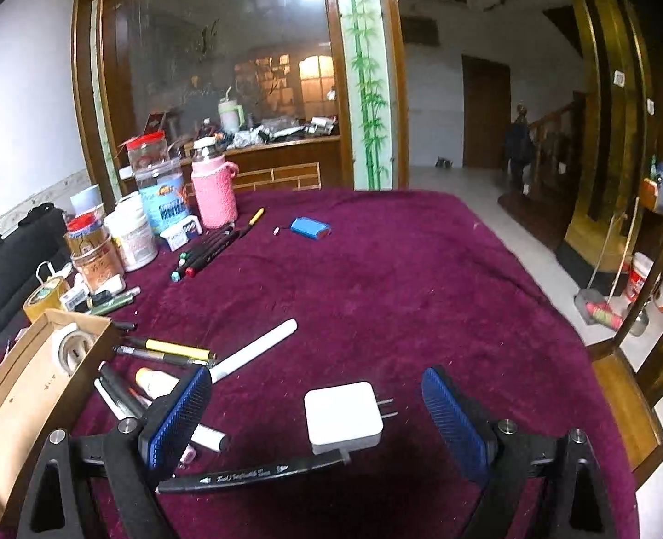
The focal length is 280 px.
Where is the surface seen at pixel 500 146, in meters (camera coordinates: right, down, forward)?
(2.930, -2.150, 3.915)

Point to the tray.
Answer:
(22, 407)

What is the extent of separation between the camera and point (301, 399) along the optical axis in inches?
8.46

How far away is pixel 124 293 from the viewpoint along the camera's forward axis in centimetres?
35.2

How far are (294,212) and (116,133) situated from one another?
4.468ft

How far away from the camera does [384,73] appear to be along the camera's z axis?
1070 mm

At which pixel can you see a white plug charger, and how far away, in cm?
[344, 415], 17.6 cm

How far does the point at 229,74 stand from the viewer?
1093 mm

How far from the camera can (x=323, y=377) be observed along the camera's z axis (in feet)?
0.768

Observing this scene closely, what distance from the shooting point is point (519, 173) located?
8.296ft

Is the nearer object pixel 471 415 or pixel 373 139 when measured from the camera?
pixel 471 415

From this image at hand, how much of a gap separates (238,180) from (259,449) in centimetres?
119.3

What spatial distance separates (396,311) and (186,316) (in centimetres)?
24.9

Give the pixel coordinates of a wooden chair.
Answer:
[619,383]

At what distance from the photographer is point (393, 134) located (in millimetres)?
1209

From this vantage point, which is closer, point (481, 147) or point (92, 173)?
point (92, 173)

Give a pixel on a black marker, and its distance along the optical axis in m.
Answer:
(252, 473), 0.145 m

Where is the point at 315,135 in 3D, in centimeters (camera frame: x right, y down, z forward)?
(-6.5, -59.1, 114.7)

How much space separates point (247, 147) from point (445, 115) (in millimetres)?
3927

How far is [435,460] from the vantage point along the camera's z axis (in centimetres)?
15.8

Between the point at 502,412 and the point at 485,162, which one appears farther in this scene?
the point at 485,162
